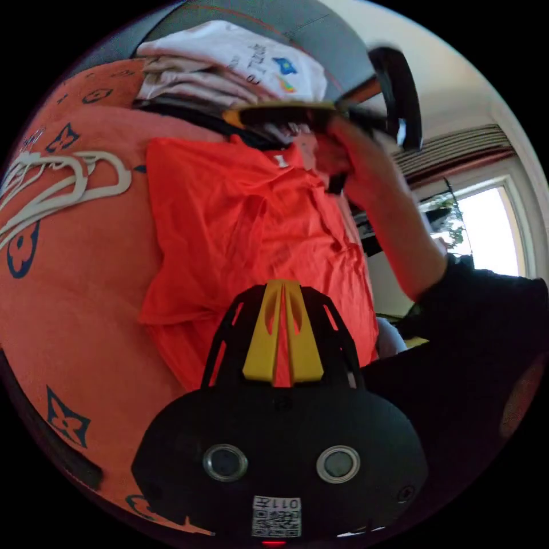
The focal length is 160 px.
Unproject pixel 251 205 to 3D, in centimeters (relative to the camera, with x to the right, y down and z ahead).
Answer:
(-3.2, -10.0, 20.1)

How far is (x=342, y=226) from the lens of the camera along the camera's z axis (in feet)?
1.508

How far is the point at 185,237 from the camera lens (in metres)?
0.134

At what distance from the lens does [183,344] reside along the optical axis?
0.404 ft

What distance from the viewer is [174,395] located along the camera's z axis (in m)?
0.107

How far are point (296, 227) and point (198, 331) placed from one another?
230mm

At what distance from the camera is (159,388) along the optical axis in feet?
0.328

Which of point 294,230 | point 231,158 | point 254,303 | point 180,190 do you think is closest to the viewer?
point 254,303

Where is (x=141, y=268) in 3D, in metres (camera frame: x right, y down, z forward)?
(-0.123, -0.010, 0.116)

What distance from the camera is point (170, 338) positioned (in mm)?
116

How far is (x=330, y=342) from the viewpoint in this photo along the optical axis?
0.074 meters

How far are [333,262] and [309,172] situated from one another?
0.821ft

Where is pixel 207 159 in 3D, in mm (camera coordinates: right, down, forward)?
(-93, -164, 171)

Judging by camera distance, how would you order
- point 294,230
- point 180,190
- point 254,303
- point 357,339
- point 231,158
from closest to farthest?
point 254,303, point 180,190, point 231,158, point 294,230, point 357,339

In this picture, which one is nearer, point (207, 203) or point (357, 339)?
point (207, 203)

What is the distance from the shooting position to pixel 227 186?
0.179m

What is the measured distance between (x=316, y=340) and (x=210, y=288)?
106mm

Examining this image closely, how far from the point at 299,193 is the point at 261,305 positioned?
0.315 meters

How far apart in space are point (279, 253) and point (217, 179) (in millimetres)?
134

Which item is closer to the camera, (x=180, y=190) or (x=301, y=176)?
(x=180, y=190)

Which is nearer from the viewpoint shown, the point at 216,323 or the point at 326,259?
the point at 216,323

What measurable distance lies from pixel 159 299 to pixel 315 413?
0.431 ft

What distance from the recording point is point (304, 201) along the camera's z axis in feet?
1.063
